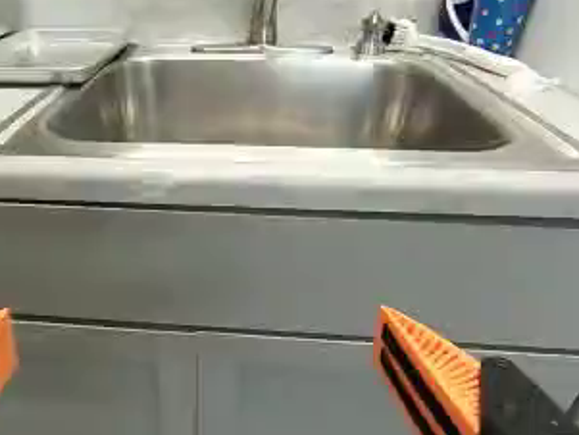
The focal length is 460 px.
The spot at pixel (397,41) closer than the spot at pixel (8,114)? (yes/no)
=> No.
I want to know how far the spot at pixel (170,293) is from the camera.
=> 0.476 metres.
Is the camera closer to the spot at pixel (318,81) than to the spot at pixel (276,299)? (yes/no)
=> No.
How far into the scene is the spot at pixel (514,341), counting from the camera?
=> 0.550 metres.
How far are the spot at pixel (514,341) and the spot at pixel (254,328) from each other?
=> 0.277 metres.
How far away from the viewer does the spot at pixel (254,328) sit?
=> 0.513 metres.
